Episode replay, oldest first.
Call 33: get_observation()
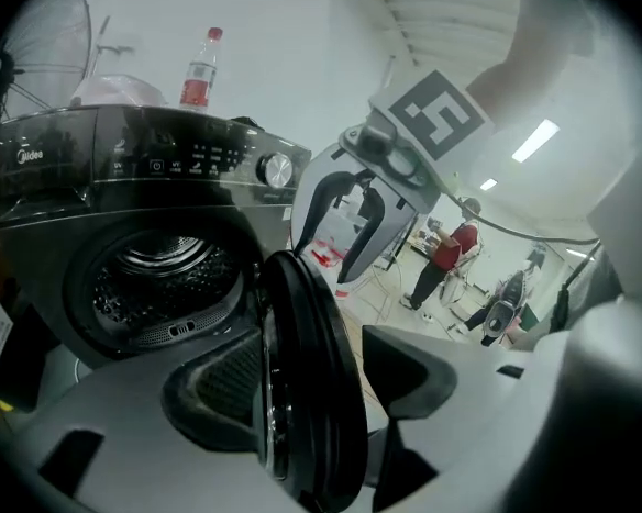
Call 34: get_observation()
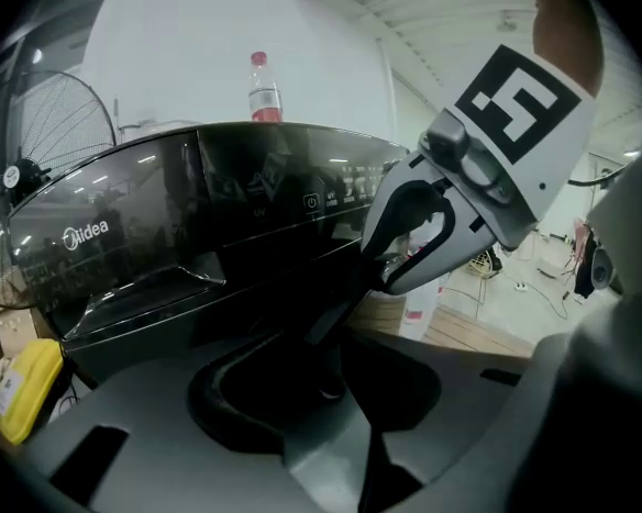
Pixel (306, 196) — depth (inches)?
5.8 inches or so.
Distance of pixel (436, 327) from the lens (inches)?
That's 40.2 inches.
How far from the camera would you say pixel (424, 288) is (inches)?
Estimated at 29.0 inches.
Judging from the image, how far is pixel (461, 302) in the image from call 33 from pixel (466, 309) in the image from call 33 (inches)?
I'd say 6.0 inches.
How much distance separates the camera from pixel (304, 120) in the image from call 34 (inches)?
That's 33.6 inches.
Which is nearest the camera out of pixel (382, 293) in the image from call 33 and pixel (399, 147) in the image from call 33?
The nearer one is pixel (399, 147) in the image from call 33.
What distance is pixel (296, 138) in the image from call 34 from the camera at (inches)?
It's about 5.2 inches away.
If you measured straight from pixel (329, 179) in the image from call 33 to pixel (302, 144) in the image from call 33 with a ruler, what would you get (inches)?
Somewhere around 50.8 inches.
